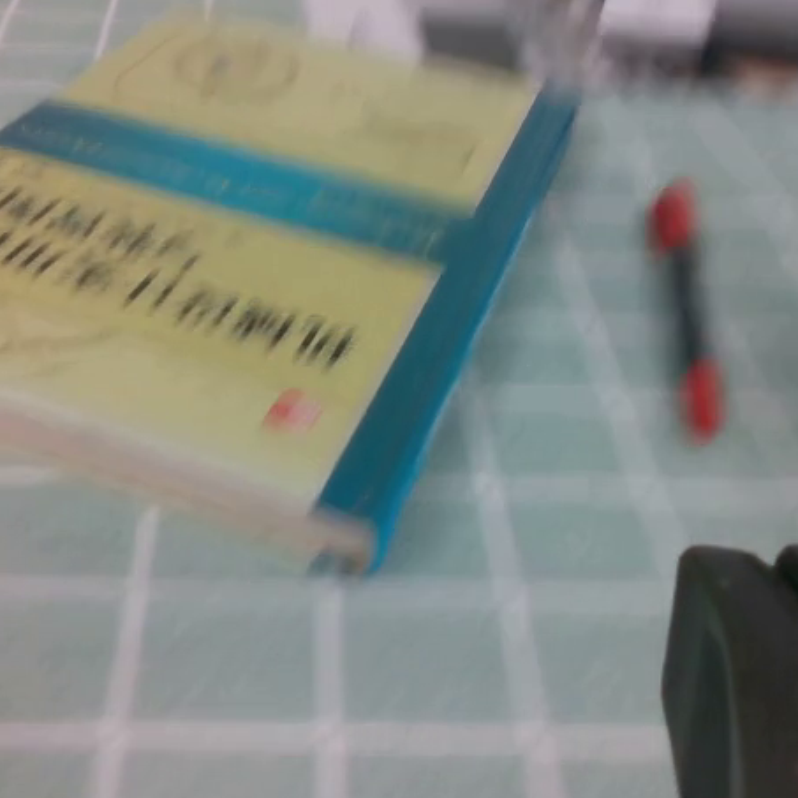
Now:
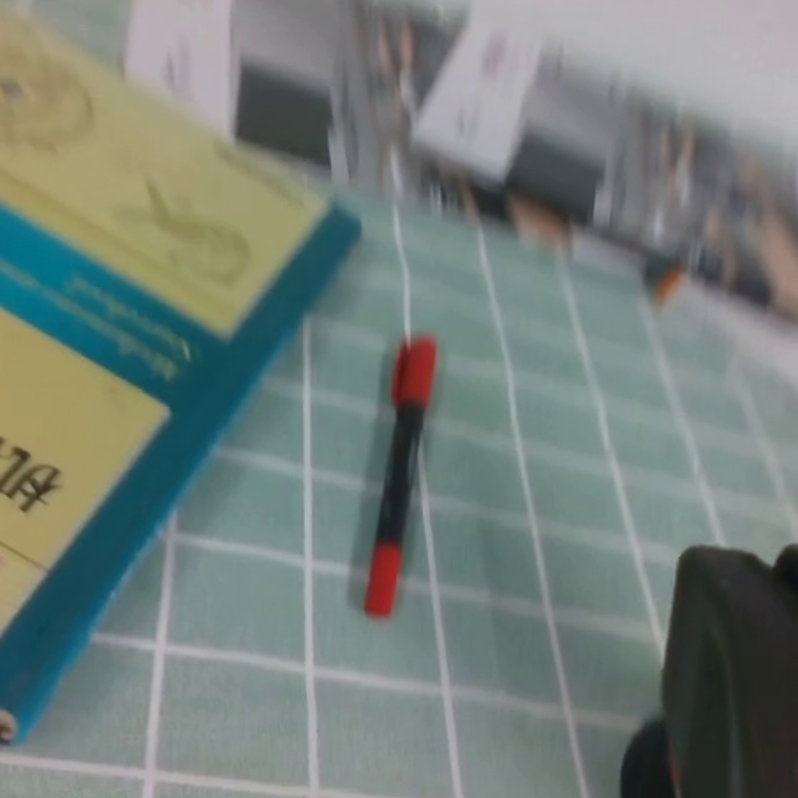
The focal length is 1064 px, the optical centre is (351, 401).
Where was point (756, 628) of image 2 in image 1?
on the gripper
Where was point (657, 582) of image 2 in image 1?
out of view
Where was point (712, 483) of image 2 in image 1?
out of view
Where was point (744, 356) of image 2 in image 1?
out of view
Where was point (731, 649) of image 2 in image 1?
on the gripper
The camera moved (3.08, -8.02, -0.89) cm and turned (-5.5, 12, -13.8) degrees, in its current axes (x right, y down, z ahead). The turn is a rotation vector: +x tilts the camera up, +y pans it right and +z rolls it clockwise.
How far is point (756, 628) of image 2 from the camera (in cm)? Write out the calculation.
Same point in image 1: it moves with the camera, so can't triangulate
Estimated depth ≈ 9.2 cm
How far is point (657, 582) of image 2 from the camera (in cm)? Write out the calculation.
Same point in image 1: out of view, so can't triangulate
Estimated depth ≈ 42.3 cm
